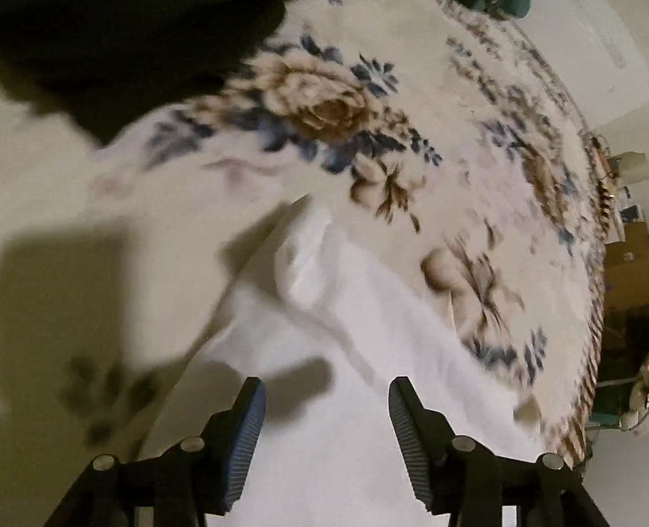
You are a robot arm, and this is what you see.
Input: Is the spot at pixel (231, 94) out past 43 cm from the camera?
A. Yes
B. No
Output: B.
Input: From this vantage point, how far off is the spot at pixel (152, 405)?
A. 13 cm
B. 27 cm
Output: A.
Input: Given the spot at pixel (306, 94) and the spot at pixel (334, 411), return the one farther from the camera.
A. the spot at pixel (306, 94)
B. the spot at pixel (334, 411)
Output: A.
